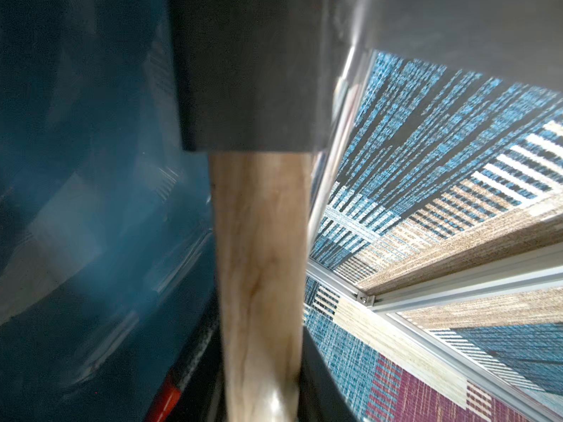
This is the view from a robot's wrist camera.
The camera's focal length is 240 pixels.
Is the separation between the wooden handle and the tool tip below 4.8 in? Answer yes or no.
Answer: yes
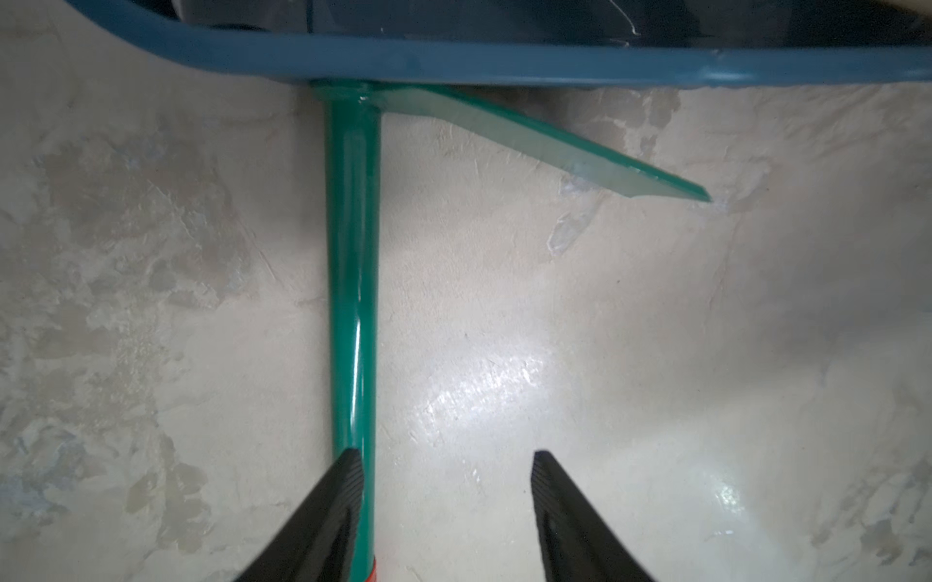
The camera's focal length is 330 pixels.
Is the separation between the green shaft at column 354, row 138 and the tool tip below 7 in? Answer yes or no.
Answer: yes
